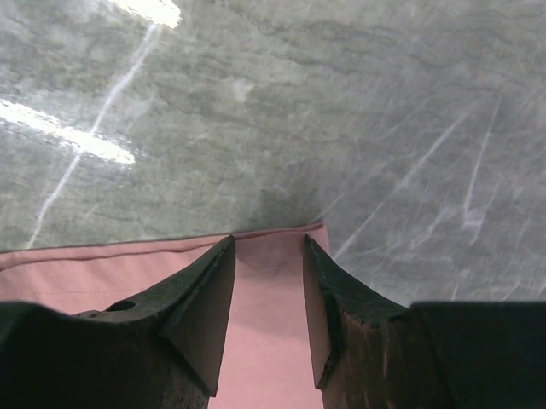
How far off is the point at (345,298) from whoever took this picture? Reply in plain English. From the lens, the point at (345,298) is about 80 mm away.
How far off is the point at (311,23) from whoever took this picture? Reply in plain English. From the lens, the point at (311,23) is about 117 mm away.
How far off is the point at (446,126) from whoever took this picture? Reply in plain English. From the lens, the point at (446,126) is about 136 mm away.
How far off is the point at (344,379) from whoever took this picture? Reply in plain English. From the lens, the point at (344,379) is about 65 mm away.
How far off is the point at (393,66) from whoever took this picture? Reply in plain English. From the lens, the point at (393,66) is about 125 mm away.
